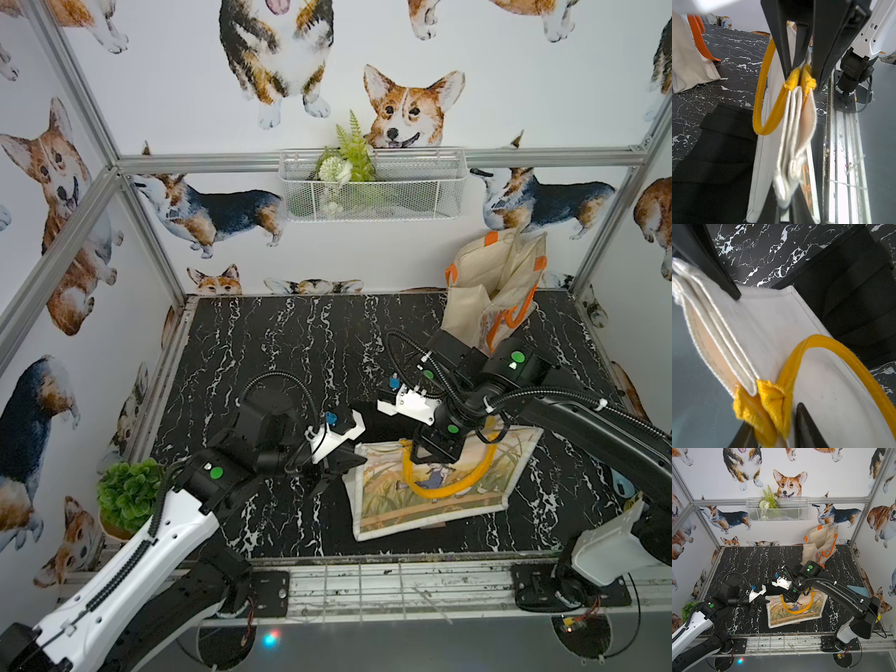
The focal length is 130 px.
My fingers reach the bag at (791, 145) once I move 3 millimetres to the right, 34 millimetres up and 2 millimetres back.
